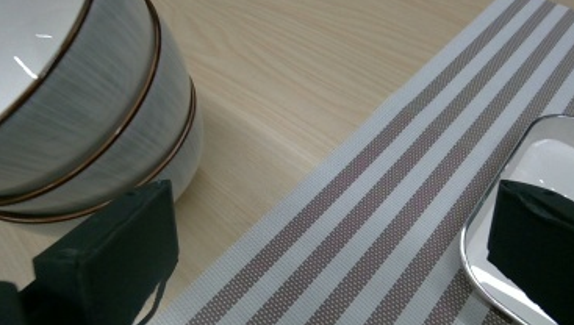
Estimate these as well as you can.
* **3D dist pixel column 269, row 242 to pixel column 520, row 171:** 17cm
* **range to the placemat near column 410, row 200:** 21cm
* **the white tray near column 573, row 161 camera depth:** 22cm
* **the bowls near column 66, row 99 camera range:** 11cm
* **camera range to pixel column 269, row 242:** 20cm
